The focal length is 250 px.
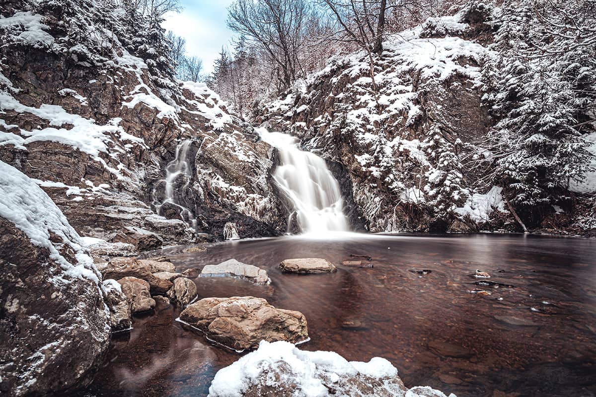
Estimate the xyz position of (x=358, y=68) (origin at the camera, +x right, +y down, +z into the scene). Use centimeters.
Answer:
(377, -806, 1557)

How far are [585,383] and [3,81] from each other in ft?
50.7

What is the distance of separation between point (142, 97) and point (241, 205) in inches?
267

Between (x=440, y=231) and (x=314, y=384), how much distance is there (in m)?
11.8

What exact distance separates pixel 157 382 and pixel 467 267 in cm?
584

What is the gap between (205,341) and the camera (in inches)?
102

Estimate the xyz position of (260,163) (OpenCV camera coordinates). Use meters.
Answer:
(-1.77, -1.65, 11.67)

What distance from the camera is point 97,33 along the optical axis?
11250mm

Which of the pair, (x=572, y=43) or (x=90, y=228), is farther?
(x=90, y=228)

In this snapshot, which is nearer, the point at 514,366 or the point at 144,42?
the point at 514,366

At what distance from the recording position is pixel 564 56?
3211 millimetres

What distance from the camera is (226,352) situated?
2.39 meters

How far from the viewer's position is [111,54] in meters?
11.4

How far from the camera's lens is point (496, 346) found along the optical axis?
250cm

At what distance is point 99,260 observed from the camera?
4.52 meters

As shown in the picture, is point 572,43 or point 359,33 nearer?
point 572,43

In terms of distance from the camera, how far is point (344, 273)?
5188 millimetres

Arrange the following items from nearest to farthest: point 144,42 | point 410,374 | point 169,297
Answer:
point 410,374
point 169,297
point 144,42

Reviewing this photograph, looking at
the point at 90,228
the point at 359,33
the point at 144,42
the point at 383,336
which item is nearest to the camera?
the point at 383,336

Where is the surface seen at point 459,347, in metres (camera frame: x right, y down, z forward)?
(1.61, 1.49, 2.50)

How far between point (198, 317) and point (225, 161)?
28.6 ft

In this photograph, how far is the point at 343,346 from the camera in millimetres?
2559

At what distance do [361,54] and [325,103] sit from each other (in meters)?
4.58
